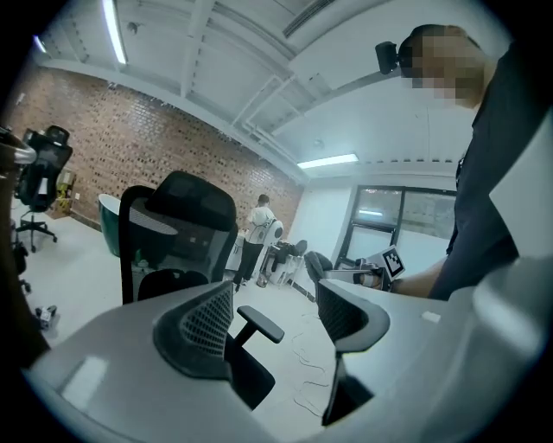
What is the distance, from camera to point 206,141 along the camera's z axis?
202.8cm

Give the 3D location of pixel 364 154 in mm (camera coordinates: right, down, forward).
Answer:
(1674, -1258, 2075)

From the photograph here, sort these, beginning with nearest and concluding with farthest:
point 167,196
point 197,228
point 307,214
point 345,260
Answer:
point 167,196 → point 197,228 → point 345,260 → point 307,214

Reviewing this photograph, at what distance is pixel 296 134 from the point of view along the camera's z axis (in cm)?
226.1

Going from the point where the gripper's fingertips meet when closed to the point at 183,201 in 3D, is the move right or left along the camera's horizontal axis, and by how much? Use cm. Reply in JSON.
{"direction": "left", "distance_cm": 34.6}

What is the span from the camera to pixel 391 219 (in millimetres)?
2041

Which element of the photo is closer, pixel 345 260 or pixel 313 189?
pixel 345 260

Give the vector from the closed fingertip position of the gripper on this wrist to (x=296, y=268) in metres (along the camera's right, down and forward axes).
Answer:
(0.441, 1.031, 2.687)

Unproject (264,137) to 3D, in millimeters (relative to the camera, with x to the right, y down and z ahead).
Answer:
(-231, -1619, 2294)

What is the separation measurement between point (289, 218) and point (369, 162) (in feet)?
7.545

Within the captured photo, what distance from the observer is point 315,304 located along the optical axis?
2.267m

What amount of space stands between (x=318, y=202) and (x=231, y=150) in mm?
2279

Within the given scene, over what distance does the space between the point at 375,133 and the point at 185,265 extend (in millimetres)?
2654

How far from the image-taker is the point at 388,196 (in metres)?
2.192

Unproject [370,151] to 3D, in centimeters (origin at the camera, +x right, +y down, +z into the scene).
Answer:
(171.2, -125.2, 193.4)

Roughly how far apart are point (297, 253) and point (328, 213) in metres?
1.122

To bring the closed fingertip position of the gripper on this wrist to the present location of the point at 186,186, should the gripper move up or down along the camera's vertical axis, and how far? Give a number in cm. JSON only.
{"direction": "up", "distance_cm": 17.5}

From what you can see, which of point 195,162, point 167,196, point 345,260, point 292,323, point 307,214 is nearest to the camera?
point 167,196

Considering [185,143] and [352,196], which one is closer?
[185,143]

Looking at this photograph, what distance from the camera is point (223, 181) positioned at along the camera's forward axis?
2349 mm

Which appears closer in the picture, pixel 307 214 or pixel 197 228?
pixel 197 228

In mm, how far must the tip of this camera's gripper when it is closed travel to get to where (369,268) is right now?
220

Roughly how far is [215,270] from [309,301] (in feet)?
7.937

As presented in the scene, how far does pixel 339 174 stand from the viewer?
276.7 cm

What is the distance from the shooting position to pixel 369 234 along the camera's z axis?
232.2cm

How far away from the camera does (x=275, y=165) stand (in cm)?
295.1

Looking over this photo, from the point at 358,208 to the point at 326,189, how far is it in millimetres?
868
